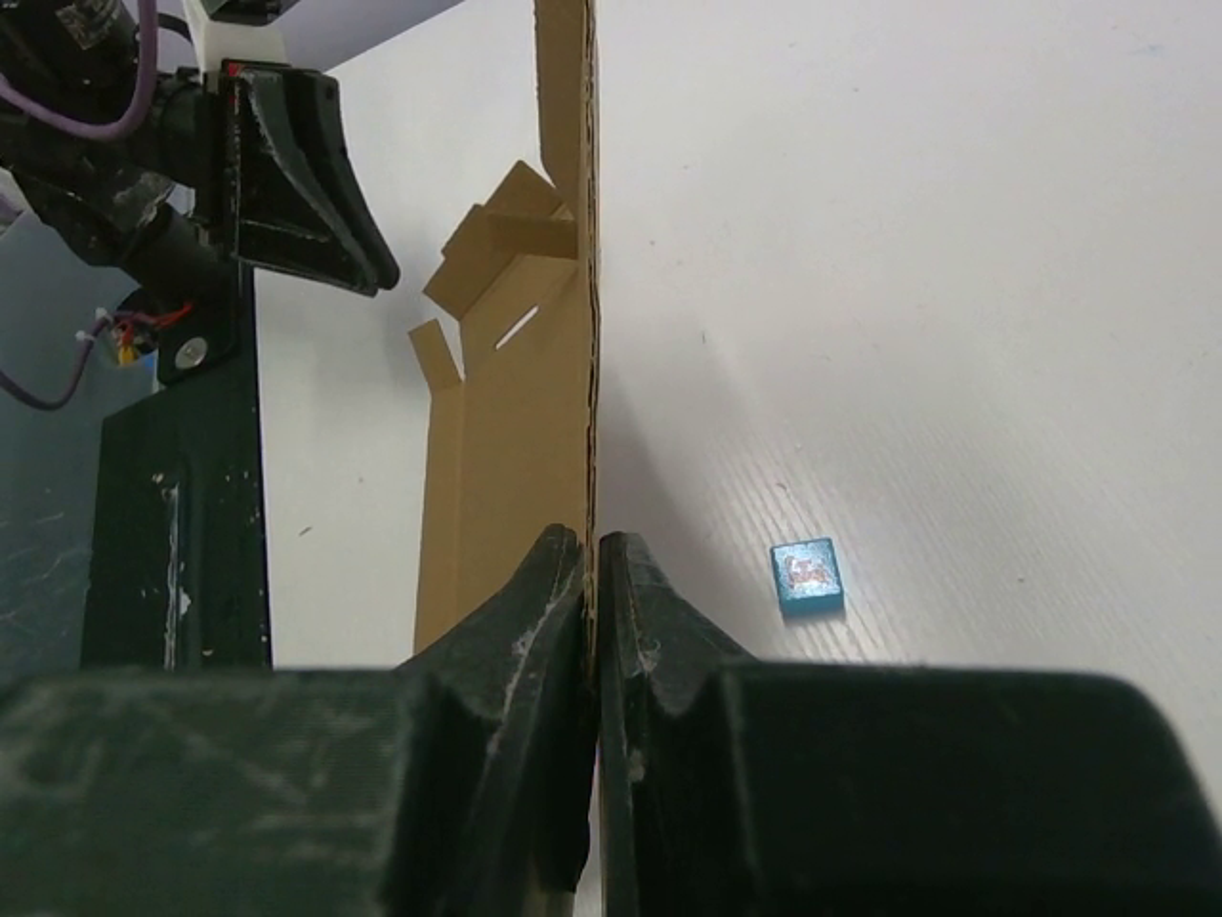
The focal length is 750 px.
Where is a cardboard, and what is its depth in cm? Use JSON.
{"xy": [510, 419], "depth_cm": 36.7}
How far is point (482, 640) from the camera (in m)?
0.09
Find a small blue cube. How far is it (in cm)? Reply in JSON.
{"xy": [804, 568], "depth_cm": 34.3}
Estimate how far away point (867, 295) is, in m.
0.42
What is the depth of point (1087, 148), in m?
0.43
